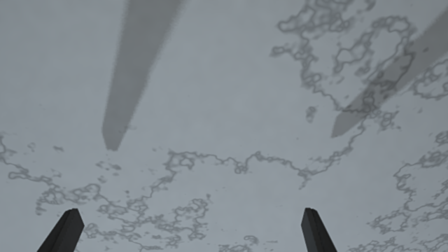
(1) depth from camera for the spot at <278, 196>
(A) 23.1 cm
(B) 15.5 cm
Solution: (B)
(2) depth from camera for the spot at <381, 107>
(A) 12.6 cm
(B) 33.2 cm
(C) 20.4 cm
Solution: (A)
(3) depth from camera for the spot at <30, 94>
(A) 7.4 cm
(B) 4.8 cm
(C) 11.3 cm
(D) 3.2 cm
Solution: (C)
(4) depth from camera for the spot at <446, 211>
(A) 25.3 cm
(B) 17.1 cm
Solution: (B)
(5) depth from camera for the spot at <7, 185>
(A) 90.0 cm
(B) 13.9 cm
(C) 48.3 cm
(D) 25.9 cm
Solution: (B)
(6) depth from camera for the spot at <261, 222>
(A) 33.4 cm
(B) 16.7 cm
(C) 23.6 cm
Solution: (B)
